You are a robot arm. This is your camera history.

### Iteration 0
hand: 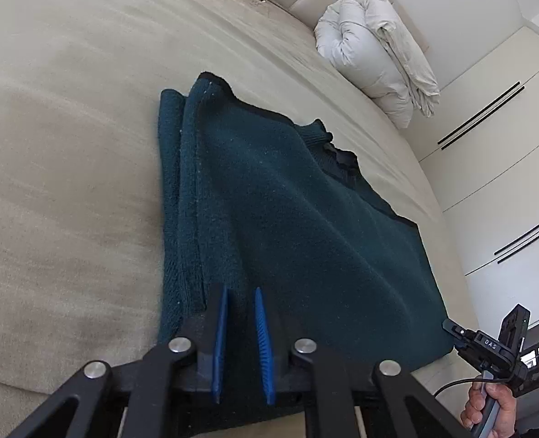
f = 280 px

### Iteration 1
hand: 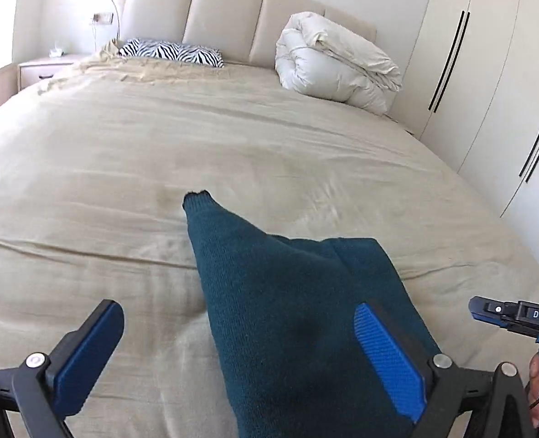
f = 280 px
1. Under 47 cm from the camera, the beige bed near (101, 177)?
yep
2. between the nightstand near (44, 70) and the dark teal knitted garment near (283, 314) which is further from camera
nightstand
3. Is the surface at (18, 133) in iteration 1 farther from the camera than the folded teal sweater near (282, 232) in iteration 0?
yep
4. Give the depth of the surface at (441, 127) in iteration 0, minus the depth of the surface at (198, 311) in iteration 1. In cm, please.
176.1
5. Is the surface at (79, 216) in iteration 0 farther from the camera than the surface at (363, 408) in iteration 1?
nope
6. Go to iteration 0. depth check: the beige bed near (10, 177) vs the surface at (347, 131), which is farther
surface at (347, 131)
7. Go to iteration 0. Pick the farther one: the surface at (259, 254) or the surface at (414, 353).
surface at (414, 353)
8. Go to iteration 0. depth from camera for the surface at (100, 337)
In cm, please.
9.2
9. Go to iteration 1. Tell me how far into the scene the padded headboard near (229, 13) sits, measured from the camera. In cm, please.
147.7
